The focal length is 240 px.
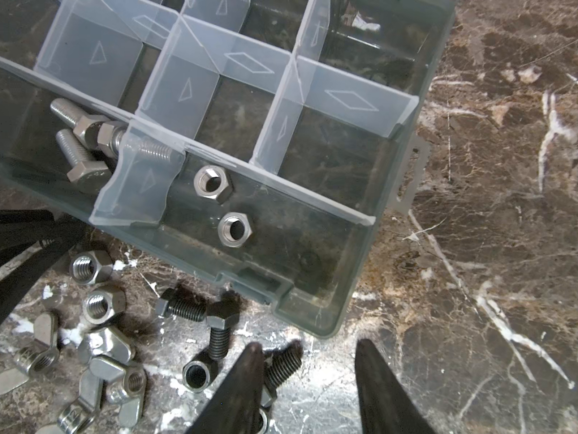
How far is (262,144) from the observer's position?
0.447ft

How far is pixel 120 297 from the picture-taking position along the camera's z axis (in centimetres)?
20.0

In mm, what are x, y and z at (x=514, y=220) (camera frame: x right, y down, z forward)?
(163, 3, 162)

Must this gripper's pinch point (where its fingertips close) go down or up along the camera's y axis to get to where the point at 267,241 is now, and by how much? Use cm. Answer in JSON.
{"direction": "up", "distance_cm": 3.2}

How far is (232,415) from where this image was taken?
0.064 meters

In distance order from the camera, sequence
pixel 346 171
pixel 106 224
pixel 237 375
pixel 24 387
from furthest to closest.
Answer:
1. pixel 24 387
2. pixel 346 171
3. pixel 106 224
4. pixel 237 375

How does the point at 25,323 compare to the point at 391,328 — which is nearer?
the point at 391,328

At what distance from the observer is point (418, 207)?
17.4 cm

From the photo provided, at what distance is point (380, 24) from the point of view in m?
0.176

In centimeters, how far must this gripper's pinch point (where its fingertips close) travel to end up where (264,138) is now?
10.1

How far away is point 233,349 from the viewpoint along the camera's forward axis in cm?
18.9

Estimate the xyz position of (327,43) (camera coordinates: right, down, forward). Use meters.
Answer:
(0.031, -0.129, 0.190)

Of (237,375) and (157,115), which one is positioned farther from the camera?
(157,115)

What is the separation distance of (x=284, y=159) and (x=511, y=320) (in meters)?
0.197

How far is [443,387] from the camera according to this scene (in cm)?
16.3

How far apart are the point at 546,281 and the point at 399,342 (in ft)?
0.363

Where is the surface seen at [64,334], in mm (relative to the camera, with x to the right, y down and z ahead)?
(-177, 87, 211)

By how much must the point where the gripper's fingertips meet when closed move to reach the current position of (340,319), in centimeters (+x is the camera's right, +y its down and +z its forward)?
(2.1, 0.2, 3.5)

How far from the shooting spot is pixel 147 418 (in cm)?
19.6

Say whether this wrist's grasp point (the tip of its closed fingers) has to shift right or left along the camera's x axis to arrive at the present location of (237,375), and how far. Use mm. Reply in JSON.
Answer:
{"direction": "left", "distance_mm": 23}

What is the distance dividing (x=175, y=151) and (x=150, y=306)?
0.373ft

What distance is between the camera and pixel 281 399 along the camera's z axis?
0.181 metres

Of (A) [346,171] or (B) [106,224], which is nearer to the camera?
(B) [106,224]

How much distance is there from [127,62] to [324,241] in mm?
207

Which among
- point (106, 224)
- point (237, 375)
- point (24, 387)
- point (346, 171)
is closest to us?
point (237, 375)

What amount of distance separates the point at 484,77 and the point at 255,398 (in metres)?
0.241

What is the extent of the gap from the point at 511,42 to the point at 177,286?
1.022 feet
